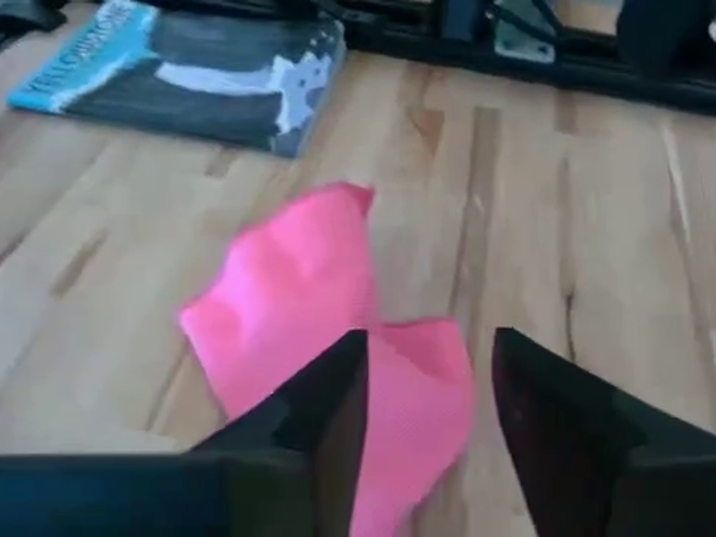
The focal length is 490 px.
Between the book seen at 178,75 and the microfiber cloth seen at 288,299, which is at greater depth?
The book, I'd say.

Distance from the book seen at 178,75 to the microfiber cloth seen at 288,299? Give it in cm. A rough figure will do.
Around 26 centimetres, point to point.

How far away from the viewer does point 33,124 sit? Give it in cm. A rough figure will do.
Somewhere near 36 centimetres.

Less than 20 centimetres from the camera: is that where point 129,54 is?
no

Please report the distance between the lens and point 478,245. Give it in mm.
Approximately 299 millimetres.

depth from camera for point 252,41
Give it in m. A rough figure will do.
The depth is 0.42 metres.

